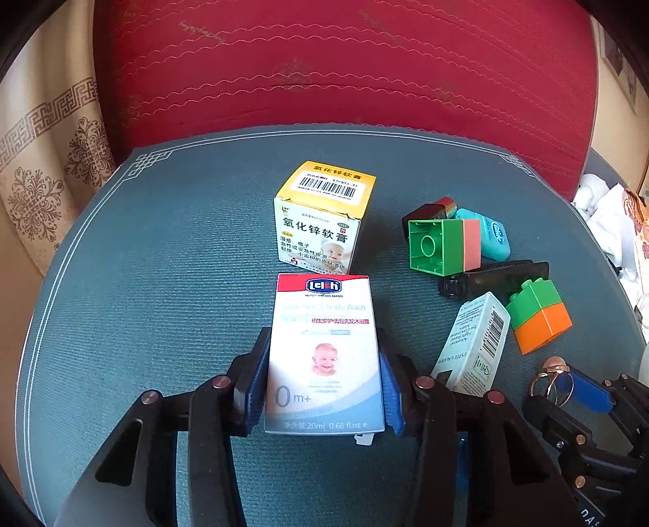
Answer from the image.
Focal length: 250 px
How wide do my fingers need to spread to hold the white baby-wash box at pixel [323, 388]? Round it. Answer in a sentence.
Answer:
To grasp the white baby-wash box at pixel [323, 388], the gripper must open about 4 cm.
